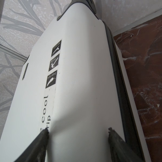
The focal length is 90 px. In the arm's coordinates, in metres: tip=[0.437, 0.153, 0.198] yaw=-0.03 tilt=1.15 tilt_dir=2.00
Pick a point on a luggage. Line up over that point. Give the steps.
Luggage: at (77, 98)
Spot straight below the gripper: (76, 134)
Error right in the image ≈ 0.011 m
Error up in the image ≈ 0.030 m
Image right, in the arm's axes = (cos(yaw), sin(yaw)) = (cos(-0.03), sin(-0.03)) = (1.000, -0.030)
Image up, in the arm's axes = (-sin(yaw), cos(yaw)) = (0.030, 1.000)
Move = error right * image right + error up * image up = 0.011 * (1.000, -0.030) + 0.030 * (0.030, 1.000) = (0.012, 0.030) m
Goal = tip + move = (0.437, 0.153) + (0.012, 0.030) = (0.449, 0.183) m
Length of the move = sqrt(0.012^2 + 0.030^2) = 0.032 m
Already lined up (within 0.02 m)? 0.032 >= 0.02, so no
